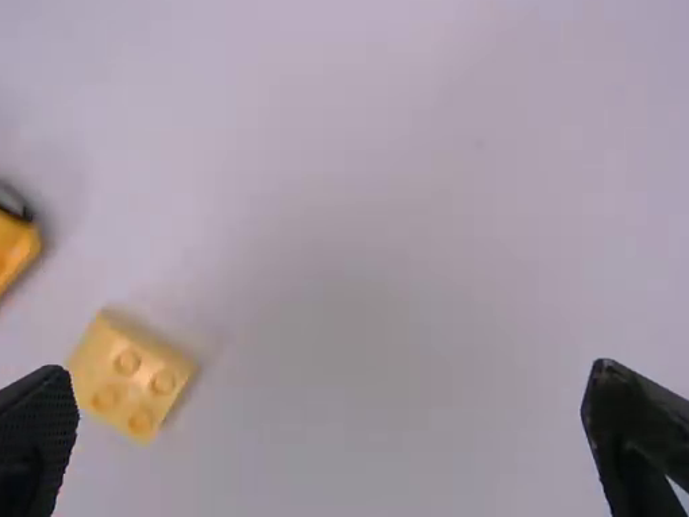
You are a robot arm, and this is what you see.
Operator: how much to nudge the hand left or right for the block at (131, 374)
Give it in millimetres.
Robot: The left-right offset of the block at (131, 374) with respect to the end effector is 75 millimetres left.
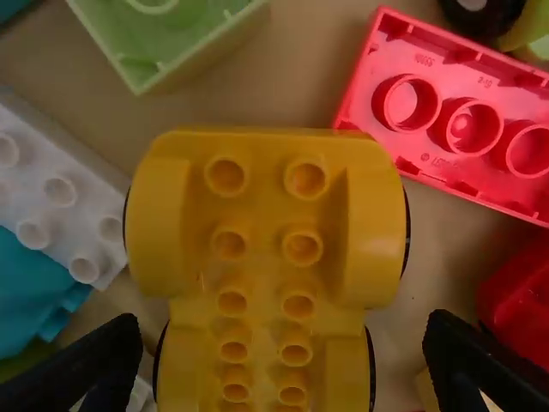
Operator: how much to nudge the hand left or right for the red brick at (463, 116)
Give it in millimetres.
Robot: The left-right offset of the red brick at (463, 116) with respect to the end effector is 45 millimetres right.
